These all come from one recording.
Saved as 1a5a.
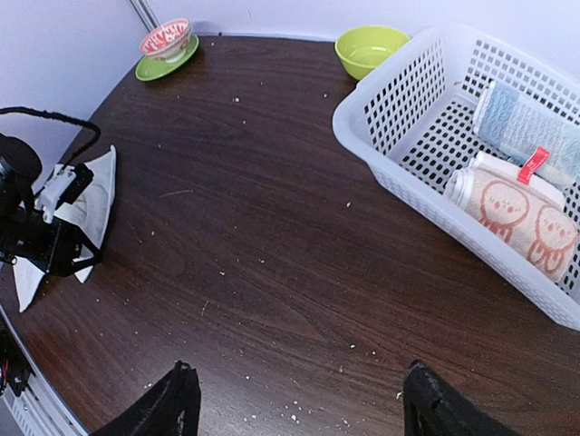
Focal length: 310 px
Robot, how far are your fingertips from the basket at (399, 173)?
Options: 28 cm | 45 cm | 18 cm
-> 18 cm
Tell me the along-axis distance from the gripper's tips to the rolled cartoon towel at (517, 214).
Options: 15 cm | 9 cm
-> 15 cm
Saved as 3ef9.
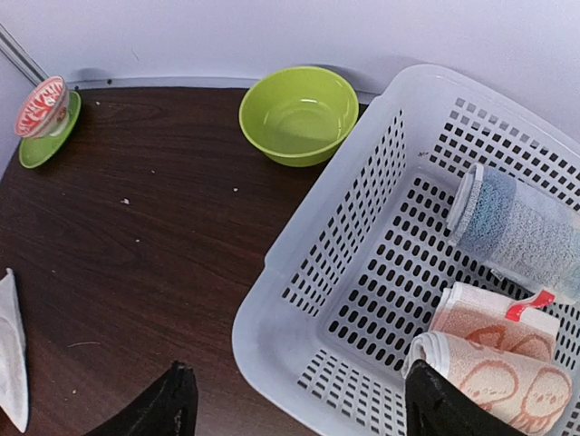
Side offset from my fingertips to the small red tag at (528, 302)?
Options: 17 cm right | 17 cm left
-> 17 cm right
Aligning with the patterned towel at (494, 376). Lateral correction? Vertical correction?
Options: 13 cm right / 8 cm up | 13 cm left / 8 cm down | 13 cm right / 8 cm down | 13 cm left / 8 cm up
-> 13 cm right / 8 cm down
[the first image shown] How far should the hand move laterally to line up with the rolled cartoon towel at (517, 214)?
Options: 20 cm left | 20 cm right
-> 20 cm right
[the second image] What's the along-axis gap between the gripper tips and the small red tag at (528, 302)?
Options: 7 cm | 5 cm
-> 7 cm
